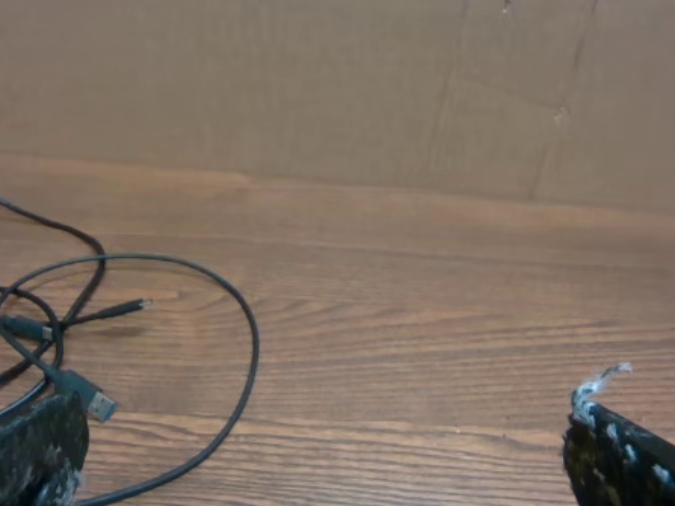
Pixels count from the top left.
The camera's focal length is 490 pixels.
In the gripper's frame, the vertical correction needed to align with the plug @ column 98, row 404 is 13.3 centimeters down.
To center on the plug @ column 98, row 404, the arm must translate left.
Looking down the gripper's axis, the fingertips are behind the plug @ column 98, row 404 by 14.3 centimeters.
